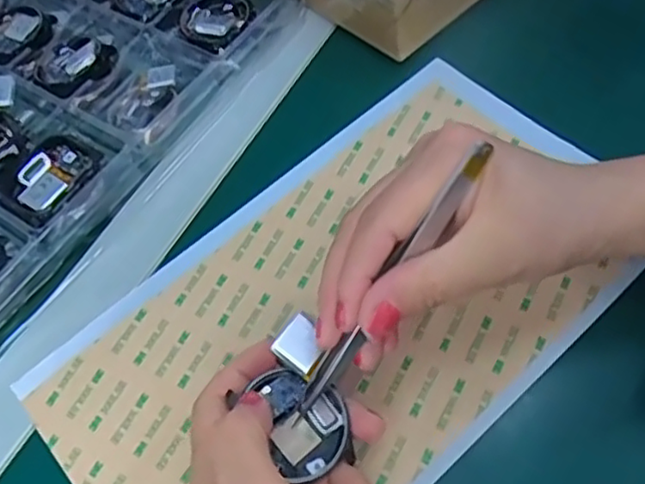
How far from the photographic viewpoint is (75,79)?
1.327ft

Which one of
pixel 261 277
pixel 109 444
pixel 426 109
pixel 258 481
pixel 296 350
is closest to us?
pixel 258 481

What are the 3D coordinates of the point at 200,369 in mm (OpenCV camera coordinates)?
(-59, 61, 322)

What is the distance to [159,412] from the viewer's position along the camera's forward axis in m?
0.31

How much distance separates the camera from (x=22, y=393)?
32.5cm

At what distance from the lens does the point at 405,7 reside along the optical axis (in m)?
0.37

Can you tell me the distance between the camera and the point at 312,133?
465 mm

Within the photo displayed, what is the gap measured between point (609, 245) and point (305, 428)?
0.14 metres

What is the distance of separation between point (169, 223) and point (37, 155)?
0.276 feet

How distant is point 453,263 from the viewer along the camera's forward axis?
23.6cm

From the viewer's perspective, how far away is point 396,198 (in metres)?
0.24

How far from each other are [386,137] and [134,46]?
0.582 ft

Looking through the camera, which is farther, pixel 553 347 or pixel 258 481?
pixel 553 347

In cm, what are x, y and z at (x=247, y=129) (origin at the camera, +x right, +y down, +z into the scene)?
(-4.7, -7.0, 41.5)

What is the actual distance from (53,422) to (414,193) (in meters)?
0.20

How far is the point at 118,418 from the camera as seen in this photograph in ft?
1.03

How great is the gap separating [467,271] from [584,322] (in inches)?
4.31

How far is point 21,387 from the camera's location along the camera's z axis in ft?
1.07

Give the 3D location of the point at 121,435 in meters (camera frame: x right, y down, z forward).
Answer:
(-0.093, 0.089, 0.309)

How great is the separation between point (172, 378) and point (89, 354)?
4.5 centimetres

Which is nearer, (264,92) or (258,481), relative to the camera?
(258,481)

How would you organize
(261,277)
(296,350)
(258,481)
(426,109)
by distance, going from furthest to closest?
(426,109), (261,277), (296,350), (258,481)

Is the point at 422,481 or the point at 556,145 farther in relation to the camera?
the point at 556,145
